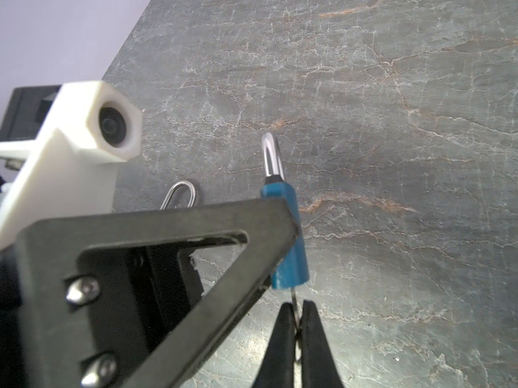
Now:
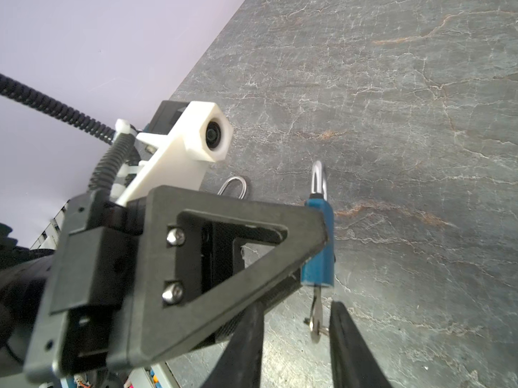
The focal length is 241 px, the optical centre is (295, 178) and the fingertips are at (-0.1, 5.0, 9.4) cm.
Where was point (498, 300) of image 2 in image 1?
[459, 281]
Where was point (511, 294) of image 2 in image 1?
[470, 273]
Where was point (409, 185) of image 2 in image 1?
[367, 172]
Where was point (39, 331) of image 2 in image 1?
out of view
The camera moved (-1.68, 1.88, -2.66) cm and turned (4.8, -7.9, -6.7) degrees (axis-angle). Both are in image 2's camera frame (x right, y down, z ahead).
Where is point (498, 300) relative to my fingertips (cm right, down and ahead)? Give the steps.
Match in image 1: (459, 281)
Lens distortion: small
With the camera's turn undone = (459, 281) rotated by (-4.8, 7.9, 6.7) degrees = (505, 343)
Parallax in y = 343 - 300 = 43 px
Pixels from centre = 343 - 178 = 165 px
Depth = (focal length * move down - pixels from centre * move ahead) / parallax = (241 * 1.88 - 165 * (-2.66)) / 43 = (453.08 - (-438.9)) / 43 = 891.98 / 43 = 20.7 cm
Right of the camera: about 17.5 cm
Down from the camera: about 9.8 cm
Offset = (right, down, depth) - fingertips = (17.5, 9.8, 20.7) - (-0.1, 5.0, 9.4) = (17.6, 4.8, 11.3) cm
Is that point where the fingertips would close? no
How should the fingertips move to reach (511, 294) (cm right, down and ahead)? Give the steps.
Match in image 1: (470, 273)
Lens distortion: small
With the camera's turn undone = (470, 273) rotated by (-4.8, 7.9, 6.7) degrees = (520, 336)
Parallax in y = 336 - 294 = 42 px
Pixels from centre = 336 - 178 = 158 px
Depth = (focal length * move down - pixels from centre * move ahead) / parallax = (241 * 1.88 - 158 * (-2.66)) / 42 = (453.08 - (-420.28)) / 42 = 873.36 / 42 = 20.8 cm
Right of the camera: about 18.6 cm
Down from the camera: about 9.4 cm
Offset = (right, down, depth) - fingertips = (18.6, 9.4, 20.8) - (-0.1, 5.0, 9.4) = (18.7, 4.4, 11.4) cm
Is that point where the fingertips would close? no
